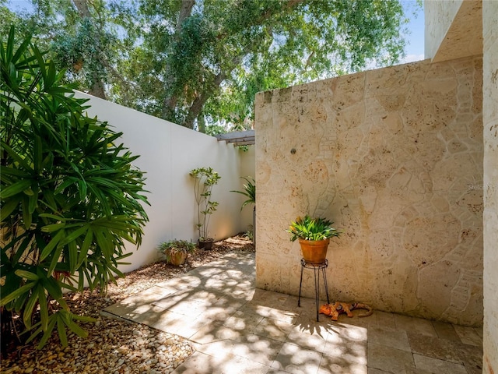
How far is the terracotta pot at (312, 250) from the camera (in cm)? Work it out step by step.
Edge pixels: (298, 240), (330, 240)
True span ~ 33.1 cm
Apparent span = 330 - 298 = 32 px
Focal length ~ 240 px
Distance = focal length * true span / apparent span = 240 * 33.1 / 32 = 248.2 cm
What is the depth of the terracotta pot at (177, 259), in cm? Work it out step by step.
Edge pixels: (166, 258), (186, 258)
True span ~ 33.7 cm
Apparent span = 186 - 166 = 20 px
Distance = focal length * true span / apparent span = 240 * 33.7 / 20 = 404.4 cm
